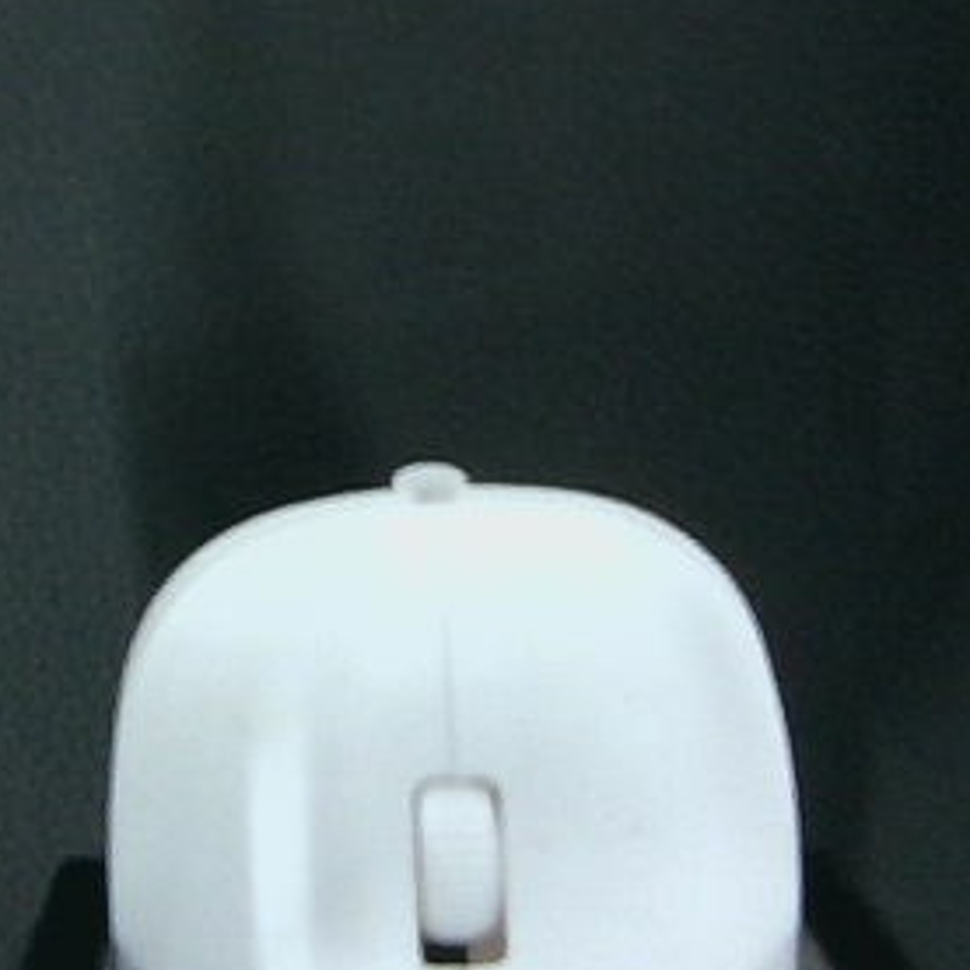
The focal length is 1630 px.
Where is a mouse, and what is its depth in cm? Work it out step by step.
Position in the image: (449, 803)
Endpoints: (110, 826), (796, 826)
Size in the image = 796 − 110 = 686 px
True size ≈ 5.6 cm
Distance = focal length × true size ÷ size in the image = 1630 × 5.6 ÷ 686 = 13.3 cm
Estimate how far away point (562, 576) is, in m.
0.131
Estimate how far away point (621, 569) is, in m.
0.131
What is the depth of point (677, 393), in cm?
16.7
